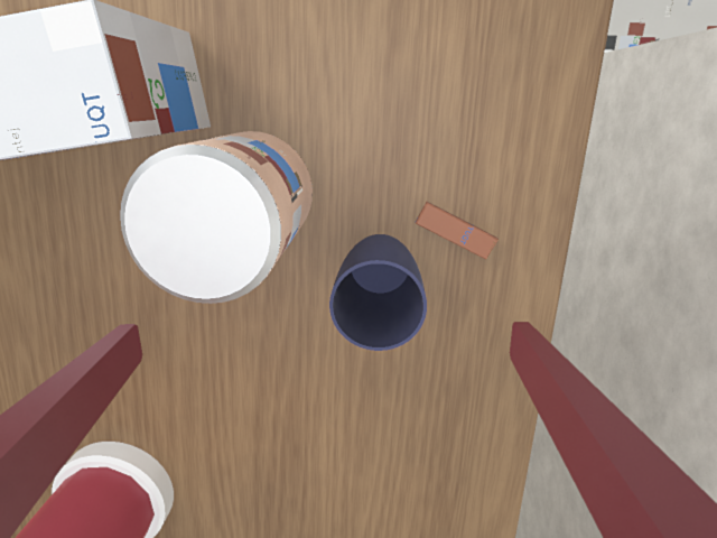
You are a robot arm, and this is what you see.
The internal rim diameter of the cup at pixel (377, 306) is 48 millimetres.
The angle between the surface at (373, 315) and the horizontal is 86°.
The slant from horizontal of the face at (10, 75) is 0°.
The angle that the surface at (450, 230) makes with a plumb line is 90°.
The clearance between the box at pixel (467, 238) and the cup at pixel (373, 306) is 15 millimetres.
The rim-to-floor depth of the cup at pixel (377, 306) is 71 millimetres.
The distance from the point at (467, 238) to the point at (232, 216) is 162 millimetres.
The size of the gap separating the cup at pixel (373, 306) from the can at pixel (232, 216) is 32 millimetres.
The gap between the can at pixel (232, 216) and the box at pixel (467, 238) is 68 millimetres.
